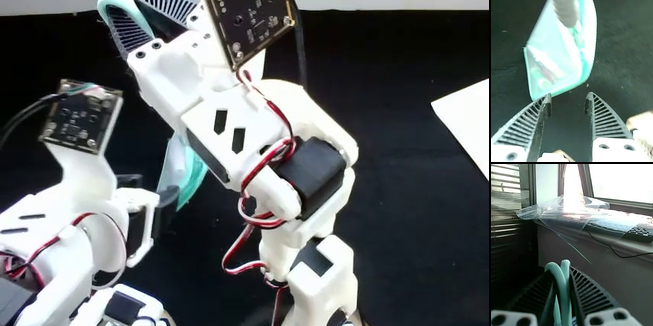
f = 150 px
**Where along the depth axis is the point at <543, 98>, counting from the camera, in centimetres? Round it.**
Approximately 13 cm.

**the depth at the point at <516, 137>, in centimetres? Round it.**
Approximately 9 cm.

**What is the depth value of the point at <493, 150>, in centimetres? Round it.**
Approximately 7 cm.

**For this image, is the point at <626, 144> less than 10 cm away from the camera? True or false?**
True.

